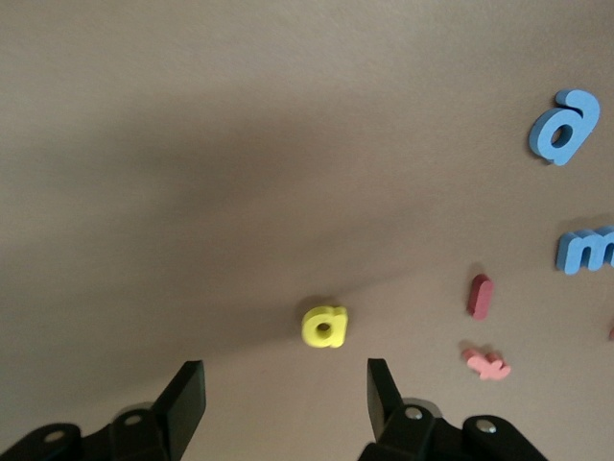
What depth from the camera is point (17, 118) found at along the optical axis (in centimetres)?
16.5

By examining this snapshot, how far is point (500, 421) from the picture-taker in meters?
0.10

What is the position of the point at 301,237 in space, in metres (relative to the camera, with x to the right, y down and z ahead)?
(-0.004, 0.002, 0.200)

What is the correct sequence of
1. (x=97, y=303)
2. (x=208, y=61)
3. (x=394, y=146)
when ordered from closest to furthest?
1. (x=208, y=61)
2. (x=394, y=146)
3. (x=97, y=303)

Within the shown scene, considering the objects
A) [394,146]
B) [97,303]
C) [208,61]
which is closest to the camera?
[208,61]

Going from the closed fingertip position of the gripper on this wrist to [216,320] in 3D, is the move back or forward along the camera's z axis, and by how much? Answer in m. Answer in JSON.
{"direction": "forward", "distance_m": 0.054}

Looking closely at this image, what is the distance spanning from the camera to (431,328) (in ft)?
0.77

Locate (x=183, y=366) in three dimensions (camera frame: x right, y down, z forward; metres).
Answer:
(-0.050, 0.052, 0.147)

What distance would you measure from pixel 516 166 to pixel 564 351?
0.14 m

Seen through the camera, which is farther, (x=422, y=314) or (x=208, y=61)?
(x=422, y=314)

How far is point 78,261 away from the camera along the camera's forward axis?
7.71 inches

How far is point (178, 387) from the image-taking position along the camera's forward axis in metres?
0.13

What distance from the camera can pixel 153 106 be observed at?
16.7 centimetres

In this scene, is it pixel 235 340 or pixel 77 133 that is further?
pixel 235 340

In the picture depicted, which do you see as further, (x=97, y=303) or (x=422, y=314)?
(x=422, y=314)

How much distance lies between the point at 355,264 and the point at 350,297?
0.02 meters

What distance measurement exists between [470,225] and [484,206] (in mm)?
12

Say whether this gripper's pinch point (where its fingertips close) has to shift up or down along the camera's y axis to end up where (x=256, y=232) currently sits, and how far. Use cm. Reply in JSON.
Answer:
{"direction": "up", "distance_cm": 6.3}

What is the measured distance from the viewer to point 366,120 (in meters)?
0.18

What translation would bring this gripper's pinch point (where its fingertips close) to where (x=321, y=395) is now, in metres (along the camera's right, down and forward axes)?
(0.018, 0.046, 0.086)

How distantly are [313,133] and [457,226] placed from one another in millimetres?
95

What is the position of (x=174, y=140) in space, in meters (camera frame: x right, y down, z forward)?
(-0.064, -0.044, 0.174)

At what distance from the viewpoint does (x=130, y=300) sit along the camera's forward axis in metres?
0.21

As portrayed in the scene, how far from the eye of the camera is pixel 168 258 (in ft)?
0.65

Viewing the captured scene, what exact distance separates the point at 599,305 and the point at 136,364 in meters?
0.29

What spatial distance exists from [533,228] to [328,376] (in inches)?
6.08

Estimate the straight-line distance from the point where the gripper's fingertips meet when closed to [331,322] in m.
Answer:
0.06
